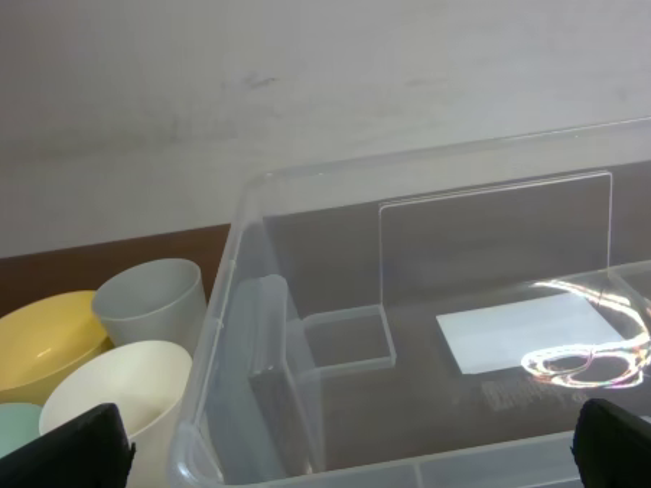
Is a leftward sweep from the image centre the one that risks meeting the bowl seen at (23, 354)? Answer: Yes
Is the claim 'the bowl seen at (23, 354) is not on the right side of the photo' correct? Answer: Yes
